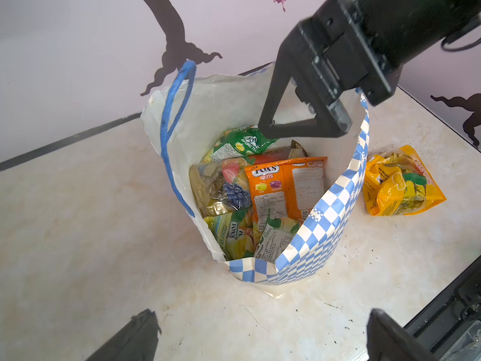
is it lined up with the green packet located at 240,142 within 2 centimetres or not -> nope
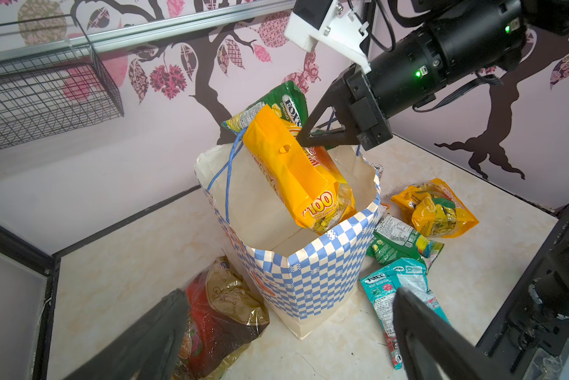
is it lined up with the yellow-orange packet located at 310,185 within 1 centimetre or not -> nope
